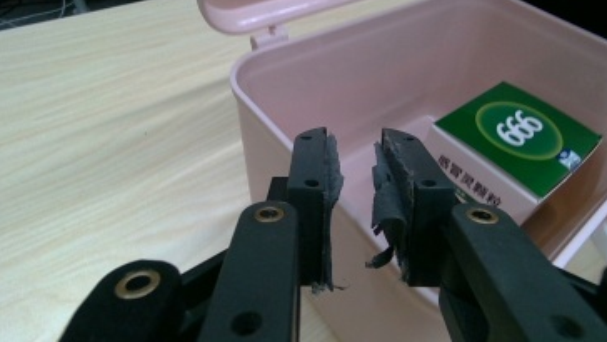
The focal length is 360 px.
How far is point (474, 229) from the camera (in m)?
0.067
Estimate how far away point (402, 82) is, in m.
0.287
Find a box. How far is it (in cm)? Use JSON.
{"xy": [509, 145], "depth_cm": 22.0}
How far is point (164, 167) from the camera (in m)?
0.288
